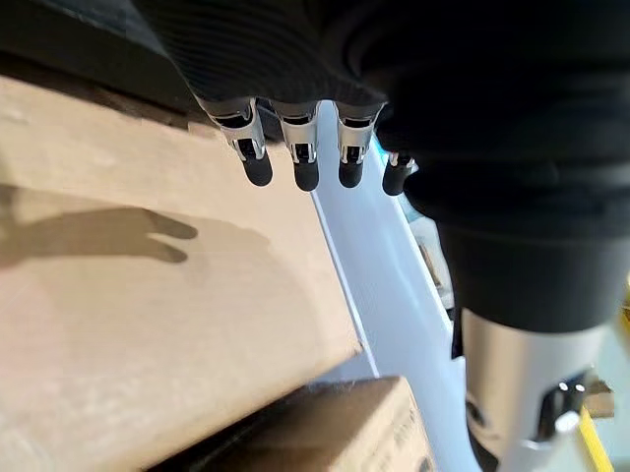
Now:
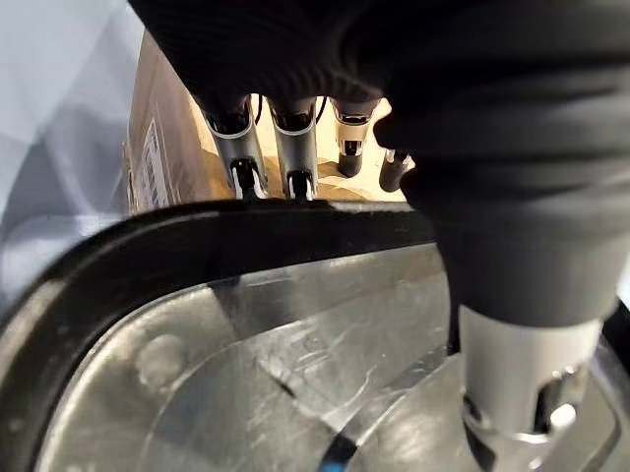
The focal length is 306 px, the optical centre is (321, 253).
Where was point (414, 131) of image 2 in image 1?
on the gripper
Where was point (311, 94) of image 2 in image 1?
on the gripper
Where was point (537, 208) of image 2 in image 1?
moved
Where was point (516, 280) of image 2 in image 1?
on the gripper
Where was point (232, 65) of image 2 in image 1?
on the gripper
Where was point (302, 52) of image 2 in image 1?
on the gripper
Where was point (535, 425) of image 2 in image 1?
on the gripper
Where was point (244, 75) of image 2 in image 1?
on the gripper
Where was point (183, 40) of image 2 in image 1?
on the gripper
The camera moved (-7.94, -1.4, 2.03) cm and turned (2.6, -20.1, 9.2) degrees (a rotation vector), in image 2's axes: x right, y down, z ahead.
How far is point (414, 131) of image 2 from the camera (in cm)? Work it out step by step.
Match in image 1: it moves with the camera, so can't triangulate
Estimated depth ≈ 5.9 cm
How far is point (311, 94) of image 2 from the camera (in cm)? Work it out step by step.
Match in image 1: it moves with the camera, so can't triangulate
Estimated depth ≈ 9.1 cm
